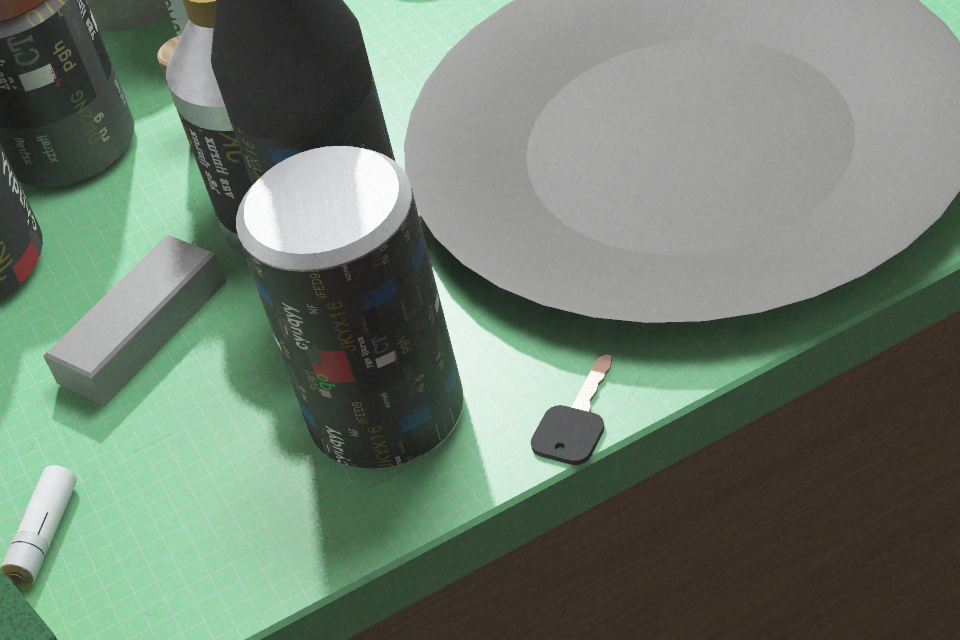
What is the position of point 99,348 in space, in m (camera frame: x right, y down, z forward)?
(-0.164, 0.012, 0.732)

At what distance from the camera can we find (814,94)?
79.8 cm

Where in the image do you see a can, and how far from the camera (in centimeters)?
[353, 304], 61.6 centimeters

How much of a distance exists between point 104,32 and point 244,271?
22.7 centimetres

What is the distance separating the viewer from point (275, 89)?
0.64 meters

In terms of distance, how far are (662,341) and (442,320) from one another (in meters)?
0.10

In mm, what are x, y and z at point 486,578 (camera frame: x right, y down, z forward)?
(7, 274, 1799)

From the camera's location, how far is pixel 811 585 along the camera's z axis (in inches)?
68.03

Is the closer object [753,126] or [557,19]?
[753,126]

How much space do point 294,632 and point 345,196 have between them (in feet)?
0.55

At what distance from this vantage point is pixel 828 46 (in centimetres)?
81.5

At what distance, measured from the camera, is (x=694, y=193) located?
764 mm

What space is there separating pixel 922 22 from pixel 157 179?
0.38m

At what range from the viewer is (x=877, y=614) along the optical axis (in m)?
1.69

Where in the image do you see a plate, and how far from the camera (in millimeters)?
(687, 149), 786 millimeters

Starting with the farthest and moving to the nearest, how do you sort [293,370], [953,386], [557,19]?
[953,386]
[557,19]
[293,370]

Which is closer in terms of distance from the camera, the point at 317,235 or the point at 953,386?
the point at 317,235

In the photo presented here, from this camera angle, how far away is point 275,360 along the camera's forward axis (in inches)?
29.14

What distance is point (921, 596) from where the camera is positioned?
169.8 centimetres
